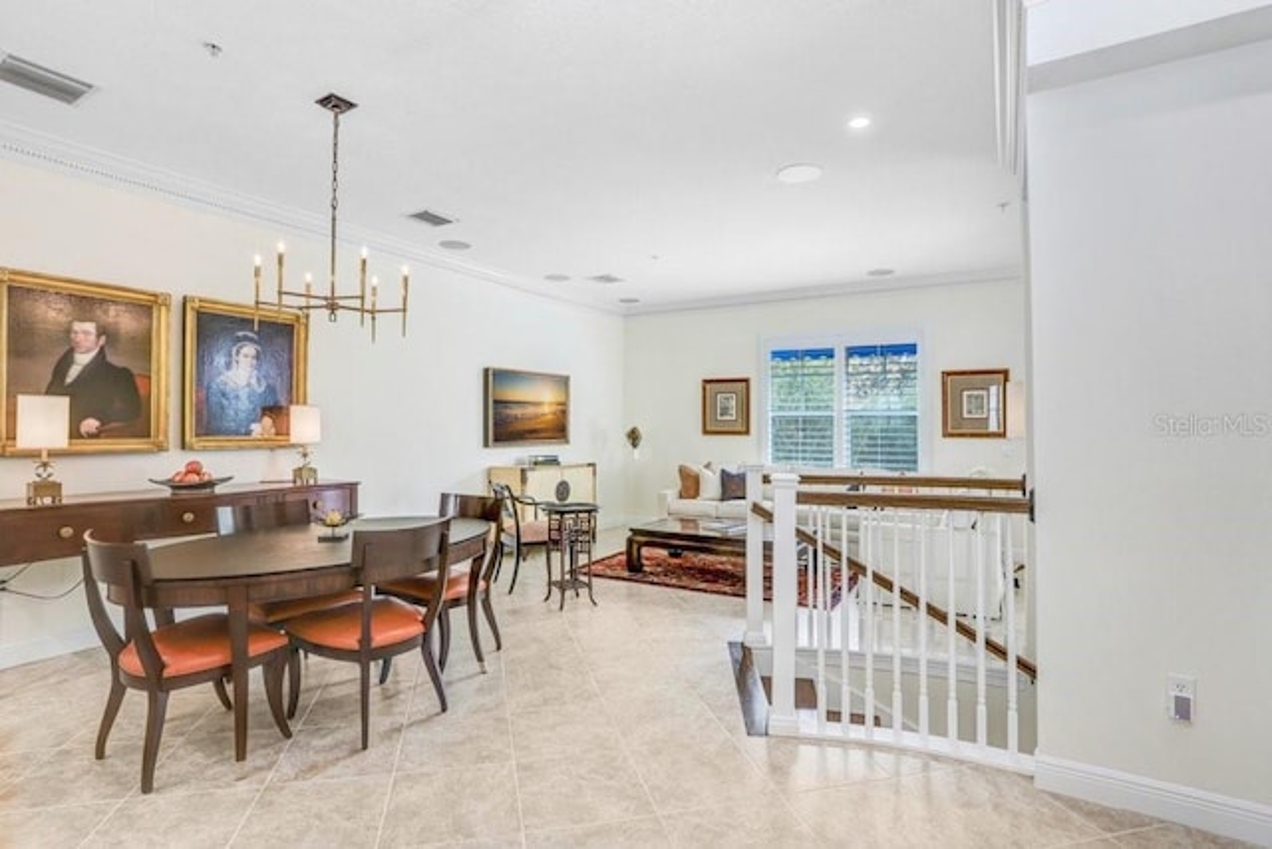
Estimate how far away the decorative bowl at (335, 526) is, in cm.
313.3
